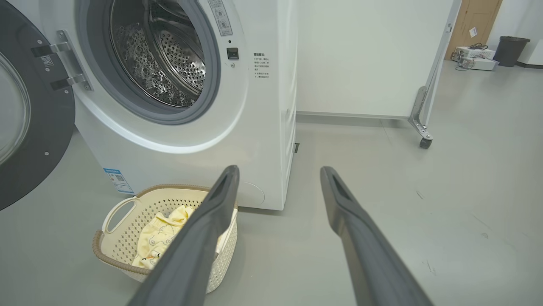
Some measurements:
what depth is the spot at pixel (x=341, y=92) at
About 99.7 cm.
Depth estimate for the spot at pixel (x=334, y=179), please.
About 9.5 cm.
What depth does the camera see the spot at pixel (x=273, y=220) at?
About 61.8 cm.
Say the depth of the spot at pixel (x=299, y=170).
About 81.2 cm.
